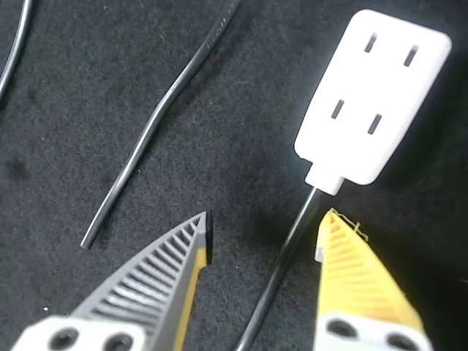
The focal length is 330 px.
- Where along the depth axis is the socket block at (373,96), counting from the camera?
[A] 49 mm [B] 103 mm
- [B] 103 mm
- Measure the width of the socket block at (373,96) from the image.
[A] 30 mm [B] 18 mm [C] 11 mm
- [A] 30 mm
